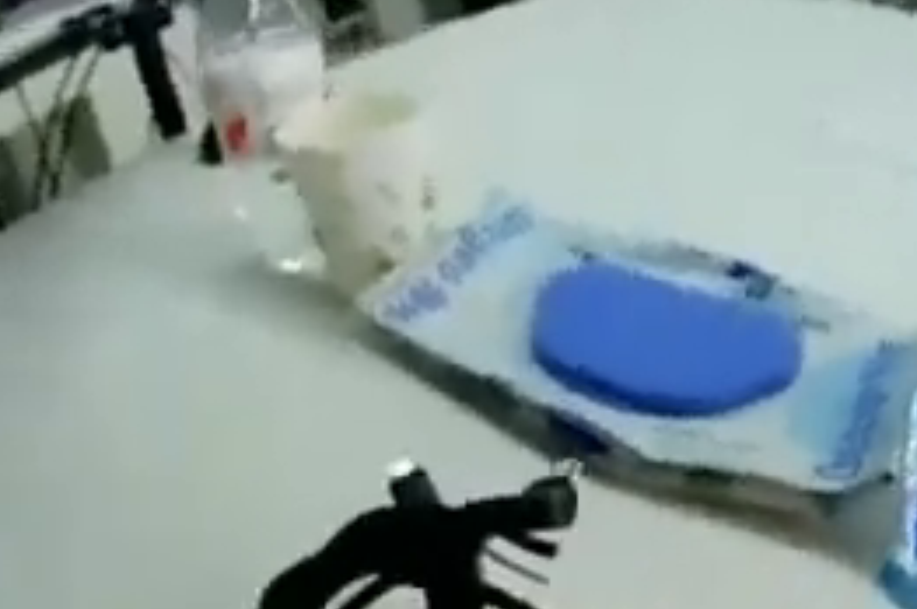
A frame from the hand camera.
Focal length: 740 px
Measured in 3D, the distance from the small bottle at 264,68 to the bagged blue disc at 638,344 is 8 inches.
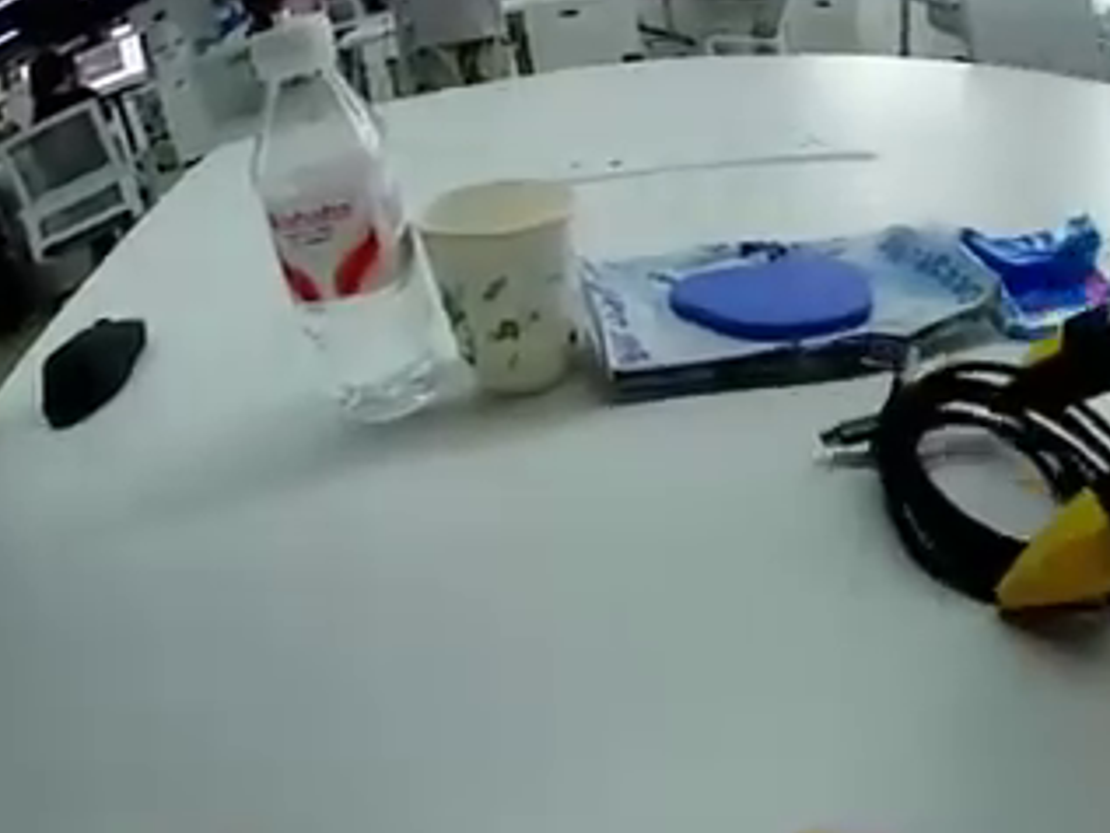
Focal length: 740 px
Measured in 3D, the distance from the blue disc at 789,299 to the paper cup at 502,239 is 6 inches.
